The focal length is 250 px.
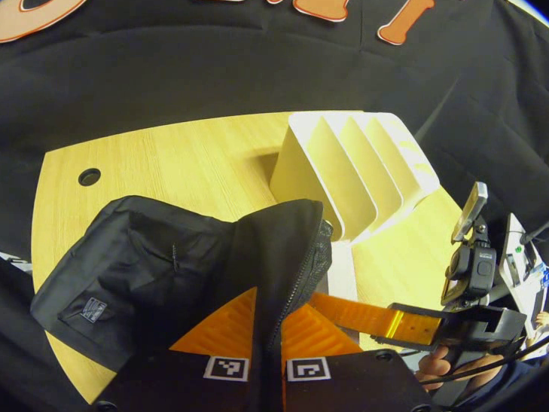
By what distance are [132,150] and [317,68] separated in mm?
554

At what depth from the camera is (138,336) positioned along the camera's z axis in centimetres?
24.8

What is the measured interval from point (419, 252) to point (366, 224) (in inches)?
10.67

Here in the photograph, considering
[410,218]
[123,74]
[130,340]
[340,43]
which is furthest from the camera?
[410,218]

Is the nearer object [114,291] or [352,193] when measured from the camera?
[114,291]

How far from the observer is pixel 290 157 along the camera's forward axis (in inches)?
16.81

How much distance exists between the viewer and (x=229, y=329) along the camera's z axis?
0.301 ft

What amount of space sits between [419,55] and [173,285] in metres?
1.02

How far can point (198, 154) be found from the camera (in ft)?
1.83

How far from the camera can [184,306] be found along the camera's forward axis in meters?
0.30

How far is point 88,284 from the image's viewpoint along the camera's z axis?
0.26 metres

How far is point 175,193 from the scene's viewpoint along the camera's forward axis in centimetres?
47.8

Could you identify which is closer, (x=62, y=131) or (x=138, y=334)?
(x=138, y=334)

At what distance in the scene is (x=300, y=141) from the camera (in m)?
0.39

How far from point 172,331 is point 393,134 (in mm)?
595

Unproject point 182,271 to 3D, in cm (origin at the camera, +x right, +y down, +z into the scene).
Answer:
(-13.2, 10.9, 32.0)

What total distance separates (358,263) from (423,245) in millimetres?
241

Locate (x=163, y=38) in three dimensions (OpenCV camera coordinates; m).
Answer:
(-0.214, -0.376, 0.325)

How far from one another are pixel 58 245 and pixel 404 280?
0.76 m

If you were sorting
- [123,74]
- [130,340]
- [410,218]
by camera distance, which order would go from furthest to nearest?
1. [410,218]
2. [123,74]
3. [130,340]

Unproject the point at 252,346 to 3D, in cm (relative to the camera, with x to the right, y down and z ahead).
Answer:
(-0.8, 6.4, 8.2)

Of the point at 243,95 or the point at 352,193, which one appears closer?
the point at 352,193

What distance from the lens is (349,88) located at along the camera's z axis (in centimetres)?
68.0
